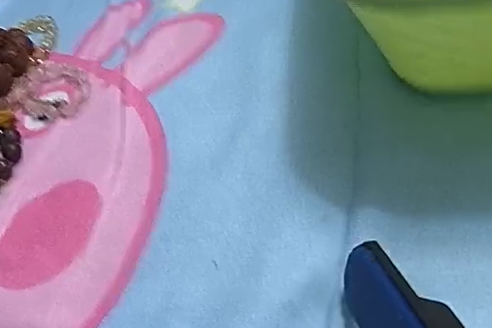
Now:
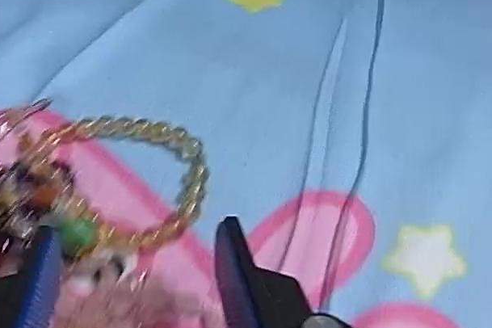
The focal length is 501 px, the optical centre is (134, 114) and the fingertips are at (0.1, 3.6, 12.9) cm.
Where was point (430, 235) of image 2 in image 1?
out of view
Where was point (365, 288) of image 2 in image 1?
[148, 23]
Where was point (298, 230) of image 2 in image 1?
[108, 23]
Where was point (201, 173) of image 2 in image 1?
[53, 33]
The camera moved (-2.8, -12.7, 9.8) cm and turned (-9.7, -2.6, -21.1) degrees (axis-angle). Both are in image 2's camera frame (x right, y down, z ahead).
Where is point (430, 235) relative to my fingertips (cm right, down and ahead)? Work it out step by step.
Match in image 1: out of view, so can't triangulate
Depth: about 13.6 cm
Right of the camera: about 9.4 cm
Down from the camera: about 3.9 cm
Offset = (right, down, depth) - fingertips = (9.4, 3.9, 13.6) - (0.1, 3.6, 12.9) = (9.3, 0.3, 0.7) cm
Between the fingers? no
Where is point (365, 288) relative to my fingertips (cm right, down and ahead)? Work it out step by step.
Match in image 1: (148, 23)
Lens distortion: large, but it mostly cancels out here
With the camera's turn undone = (148, 23) rotated by (9.7, 2.6, 21.1) degrees = (221, -51)
Shift in y = -51 - 288 = -339 px
Pixels from centre = -51 - 114 = -165 px
Depth = (focal length * move down - pixels from centre * move ahead) / shift = (501 * (-12.7) - (-165) * 9.8) / (-339) = (-6362.7 - (-1617)) / (-339) = -4745.7 / (-339) = 14.0 cm
Right of the camera: about 7.4 cm
Down from the camera: about 5.5 cm
Offset = (right, down, depth) - fingertips = (7.4, 5.5, 14.0) - (0.1, 3.6, 12.9) = (7.3, 1.9, 1.1) cm
Between the fingers? no
